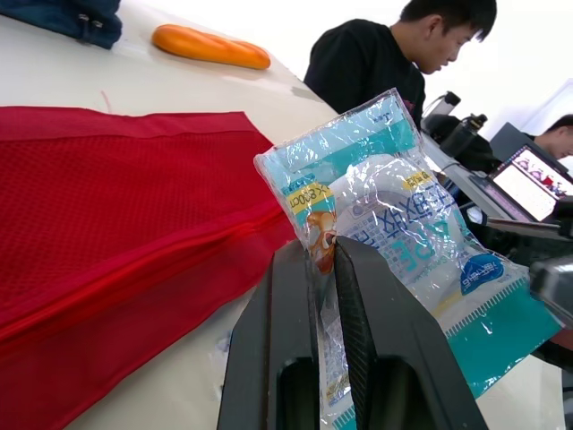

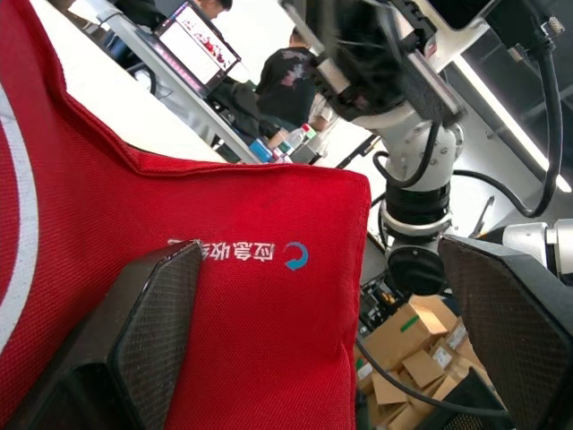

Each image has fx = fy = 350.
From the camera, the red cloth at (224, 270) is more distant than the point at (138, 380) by 0.04 meters.
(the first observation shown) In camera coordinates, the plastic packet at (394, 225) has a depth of 0.12 meters.
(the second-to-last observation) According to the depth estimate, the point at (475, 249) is 0.12 meters from the camera.
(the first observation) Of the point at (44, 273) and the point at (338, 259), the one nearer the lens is the point at (338, 259).
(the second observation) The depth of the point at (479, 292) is 0.08 meters.
